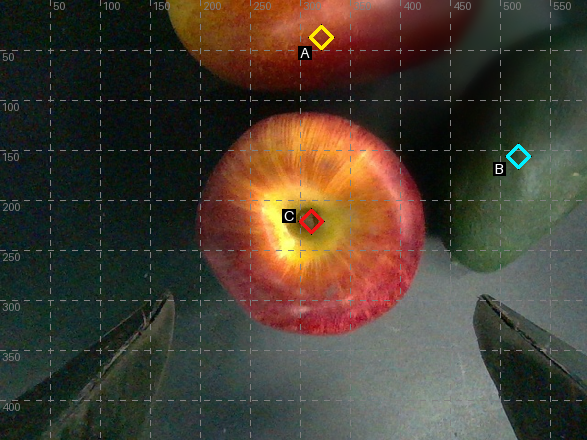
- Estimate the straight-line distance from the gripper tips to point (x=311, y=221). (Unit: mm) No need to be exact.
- 25 millimetres.
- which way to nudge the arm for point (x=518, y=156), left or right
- Right.
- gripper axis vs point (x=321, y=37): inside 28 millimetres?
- No.
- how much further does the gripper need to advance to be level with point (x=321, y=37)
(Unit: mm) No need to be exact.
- 47 millimetres.
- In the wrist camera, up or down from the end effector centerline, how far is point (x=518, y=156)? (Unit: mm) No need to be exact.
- 29 millimetres up.
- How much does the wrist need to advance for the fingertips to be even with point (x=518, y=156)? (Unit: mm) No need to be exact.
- 40 millimetres.
